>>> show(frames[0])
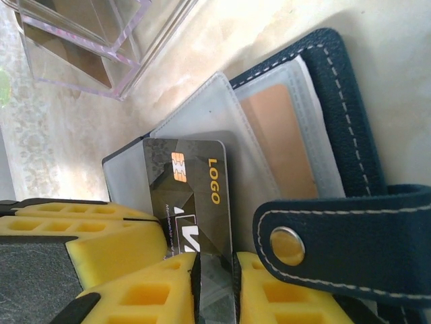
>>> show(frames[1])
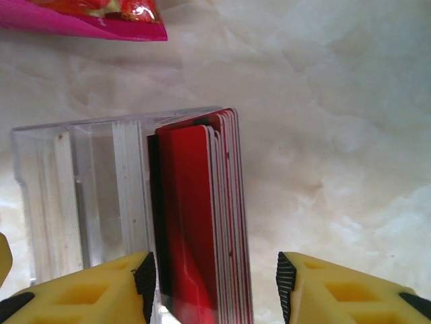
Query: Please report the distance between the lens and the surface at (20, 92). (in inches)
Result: Around 6.5 in.
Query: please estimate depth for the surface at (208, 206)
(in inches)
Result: I'd estimate 3.4 in.
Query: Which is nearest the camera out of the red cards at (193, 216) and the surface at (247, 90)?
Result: Going with the red cards at (193, 216).
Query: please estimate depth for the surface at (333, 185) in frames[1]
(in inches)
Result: The camera is 6.4 in from the surface at (333, 185) in frames[1].
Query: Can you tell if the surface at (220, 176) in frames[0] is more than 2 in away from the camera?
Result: Yep.
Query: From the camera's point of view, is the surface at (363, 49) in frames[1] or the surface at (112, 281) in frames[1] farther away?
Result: The surface at (363, 49) in frames[1], by depth.
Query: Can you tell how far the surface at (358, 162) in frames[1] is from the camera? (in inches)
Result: 6.4 in from the camera.
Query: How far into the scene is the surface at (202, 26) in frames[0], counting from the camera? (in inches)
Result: That's 3.9 in.
